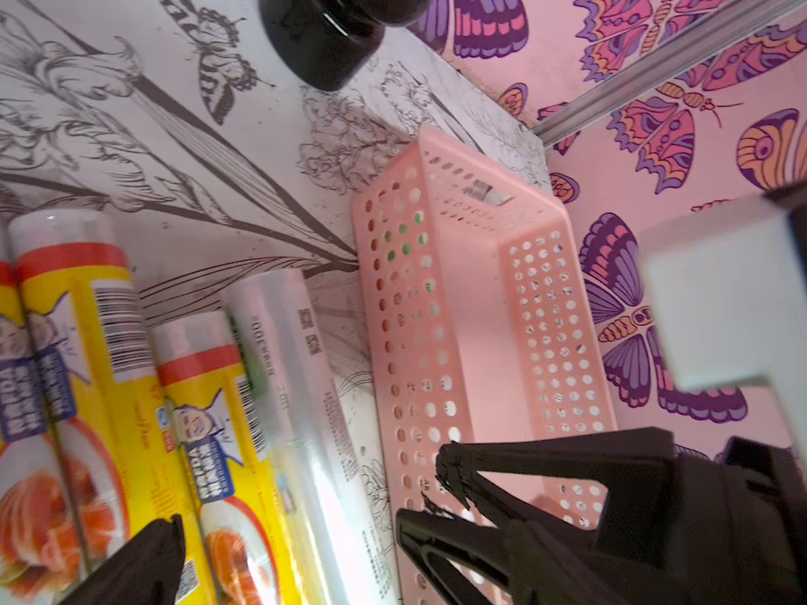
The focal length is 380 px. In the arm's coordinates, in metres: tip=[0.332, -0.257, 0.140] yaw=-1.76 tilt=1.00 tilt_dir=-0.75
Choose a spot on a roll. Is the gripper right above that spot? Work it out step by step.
Roll: at (322, 486)
Going straight down, the gripper lands at: (208, 510)
Gap right in the image: about 0.052 m
Gap up in the image: about 0.008 m
Image right, in the arm's axes = (cos(yaw), sin(yaw)) = (cos(-1.76), sin(-1.76)) = (-0.188, -0.982)
Image up, in the arm's axes = (-sin(yaw), cos(yaw)) = (0.982, -0.188)
Move = gap right * image right + gap up * image up = 0.052 * (-0.188, -0.982) + 0.008 * (0.982, -0.188) = (-0.002, -0.053) m
Goal = tip + move = (0.332, -0.257) + (-0.002, -0.053) = (0.330, -0.310) m
Length of the move = sqrt((-0.002)^2 + (-0.053)^2) = 0.053 m
Lined up (within 0.02 m)? 0.053 >= 0.02, so no
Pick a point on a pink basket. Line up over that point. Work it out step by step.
Pink basket: at (482, 337)
Going straight down, the gripper lands at: (208, 510)
Gap right in the image: about 0.282 m
Gap up in the image: about 0.135 m
Image right, in the arm's axes = (cos(yaw), sin(yaw)) = (cos(-1.76), sin(-1.76)) = (-0.188, -0.982)
Image up, in the arm's axes = (-sin(yaw), cos(yaw)) = (0.982, -0.188)
Move = gap right * image right + gap up * image up = 0.282 * (-0.188, -0.982) + 0.135 * (0.982, -0.188) = (0.080, -0.302) m
Goal = tip + move = (0.332, -0.257) + (0.080, -0.302) = (0.412, -0.559) m
Length of the move = sqrt(0.080^2 + (-0.302)^2) = 0.312 m
Lined up already (within 0.02 m)? 0.312 >= 0.02, so no
